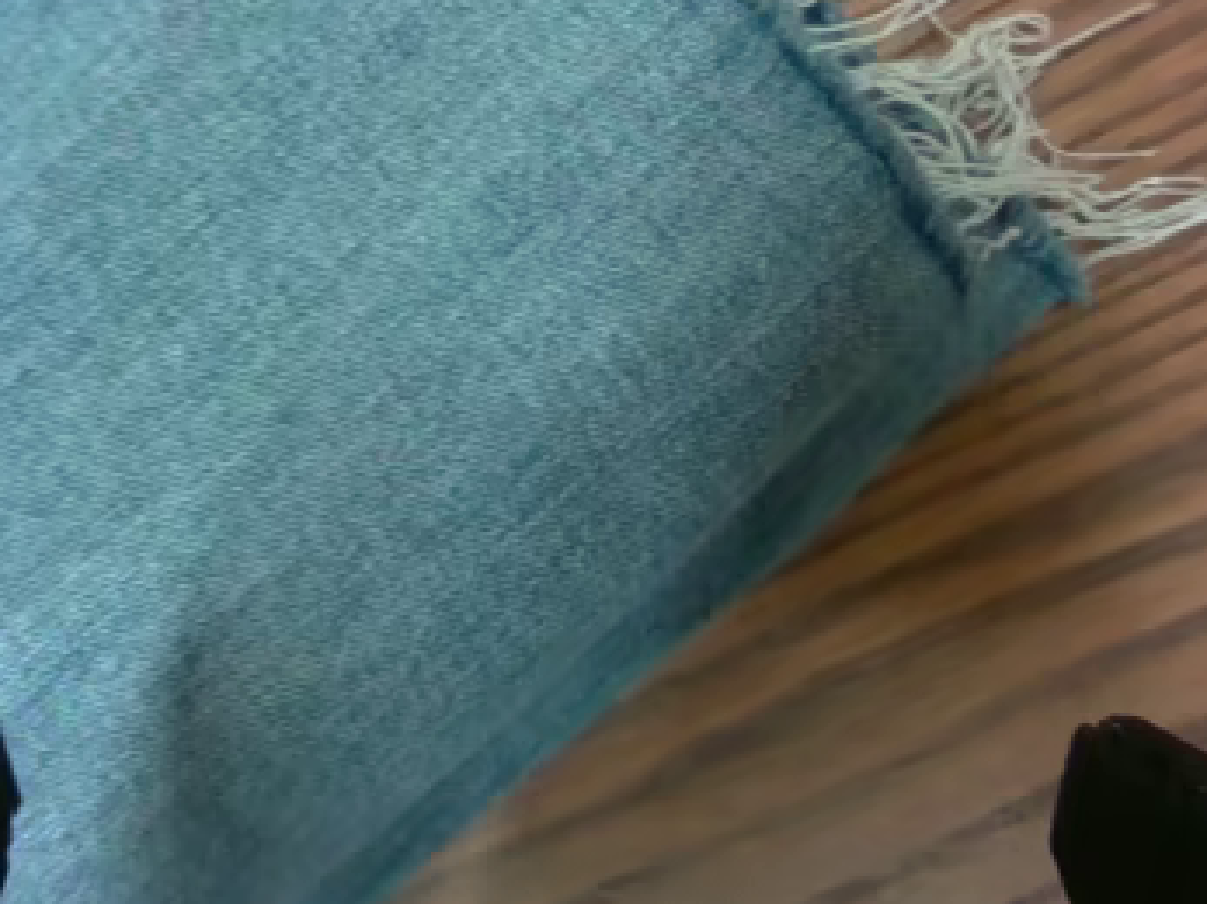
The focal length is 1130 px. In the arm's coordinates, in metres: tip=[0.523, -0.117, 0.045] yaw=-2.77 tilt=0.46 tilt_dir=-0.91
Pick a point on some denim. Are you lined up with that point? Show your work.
Denim: at (213, 283)
Where the gripper would land: (581, 647)
Error right in the picture ~ -0.046 m
Error up in the picture ~ 0.045 m
Picture right, in the arm's axes = (cos(yaw), sin(yaw)) = (cos(-2.77), sin(-2.77)) = (-0.932, -0.363)
Picture up, in the arm's axes = (-sin(yaw), cos(yaw)) = (0.363, -0.932)
Move = error right * picture right + error up * picture up = -0.046 * (-0.932, -0.363) + 0.045 * (0.363, -0.932) = (0.059, -0.025) m
Target = tip + move = (0.523, -0.117) + (0.059, -0.025) = (0.582, -0.142) m
Distance to move = sqrt(0.059**2 + (-0.025)**2) = 0.064 m
Lined up (within 0.02 m)? 0.064 >= 0.02, so no
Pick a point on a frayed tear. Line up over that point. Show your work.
Frayed tear: at (947, 99)
Where the gripper would land: (581, 647)
Error right in the picture ~ 0.045 m
Error up in the picture ~ 0.067 m
Picture right, in the arm's axes = (cos(yaw), sin(yaw)) = (cos(-2.77), sin(-2.77)) = (-0.932, -0.363)
Picture up, in the arm's axes = (-sin(yaw), cos(yaw)) = (0.363, -0.932)
Move = error right * picture right + error up * picture up = 0.045 * (-0.932, -0.363) + 0.067 * (0.363, -0.932) = (-0.018, -0.079) m
Target = tip + move = (0.523, -0.117) + (-0.018, -0.079) = (0.505, -0.196) m
Distance to move = sqrt((-0.018)**2 + (-0.079)**2) = 0.081 m
Lined up before moving (within 0.02 m)? 0.081 >= 0.02, so no
